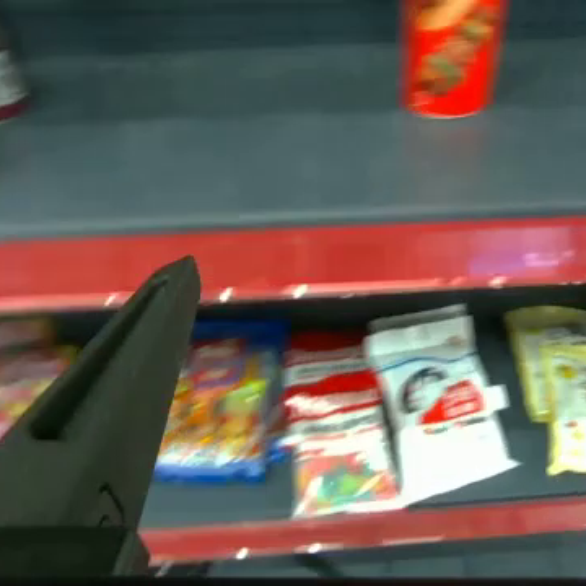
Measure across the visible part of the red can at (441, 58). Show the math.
Physical size ≈ 6.6 cm
Edges: (406, 58), (495, 58)
Size in the image = 495 - 406 = 89 px
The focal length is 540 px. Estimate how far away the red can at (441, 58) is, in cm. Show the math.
Depth = focal length × physical size / size in the image = 540 × 6.6 / 89 = 40.0 cm
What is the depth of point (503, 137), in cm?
38.4
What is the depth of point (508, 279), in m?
0.325
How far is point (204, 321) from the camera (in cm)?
76.8
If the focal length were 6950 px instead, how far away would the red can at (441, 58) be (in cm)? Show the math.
Depth = focal length × physical size / size in the image = 6950 × 6.6 / 89 = 515.4 cm
